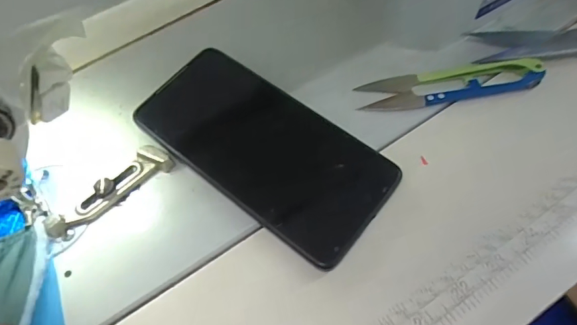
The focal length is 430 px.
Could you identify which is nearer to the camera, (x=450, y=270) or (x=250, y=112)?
(x=450, y=270)

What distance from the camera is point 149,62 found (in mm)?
317

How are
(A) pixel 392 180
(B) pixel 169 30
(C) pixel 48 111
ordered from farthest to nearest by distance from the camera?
(B) pixel 169 30, (A) pixel 392 180, (C) pixel 48 111

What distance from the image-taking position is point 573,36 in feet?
0.951

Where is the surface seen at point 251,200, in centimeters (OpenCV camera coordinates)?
(-2.2, 2.2, 25.3)

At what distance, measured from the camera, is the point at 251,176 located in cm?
25.8

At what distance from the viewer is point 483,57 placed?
0.291 metres

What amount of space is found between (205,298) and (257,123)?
0.108m

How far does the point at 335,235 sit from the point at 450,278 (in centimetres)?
6.6

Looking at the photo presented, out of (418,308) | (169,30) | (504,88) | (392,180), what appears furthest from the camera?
(169,30)

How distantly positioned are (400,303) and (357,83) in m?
0.146

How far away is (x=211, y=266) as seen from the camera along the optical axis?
24.6 cm

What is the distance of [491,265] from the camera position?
0.235 meters

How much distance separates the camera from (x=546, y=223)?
0.241 metres

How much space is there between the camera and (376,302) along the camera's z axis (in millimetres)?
231

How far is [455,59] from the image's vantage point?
29.4 centimetres

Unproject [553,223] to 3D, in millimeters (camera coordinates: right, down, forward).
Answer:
(148, 34, 241)

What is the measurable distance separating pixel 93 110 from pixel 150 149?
0.062 meters

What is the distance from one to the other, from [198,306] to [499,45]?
258 millimetres

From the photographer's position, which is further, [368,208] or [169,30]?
[169,30]

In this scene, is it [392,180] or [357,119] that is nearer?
[392,180]

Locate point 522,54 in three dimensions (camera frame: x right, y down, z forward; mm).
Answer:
(154, -71, 284)

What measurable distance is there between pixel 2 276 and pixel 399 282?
0.218 m
